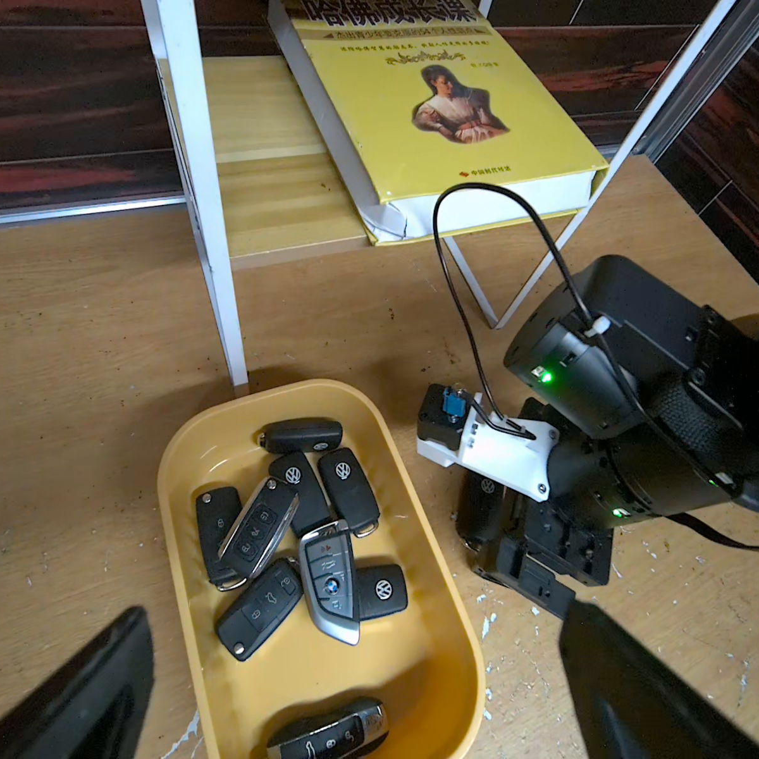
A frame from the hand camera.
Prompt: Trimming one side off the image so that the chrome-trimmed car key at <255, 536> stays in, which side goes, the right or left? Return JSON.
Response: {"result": "right"}

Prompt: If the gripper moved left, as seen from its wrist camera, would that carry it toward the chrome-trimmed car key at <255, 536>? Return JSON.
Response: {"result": "yes"}

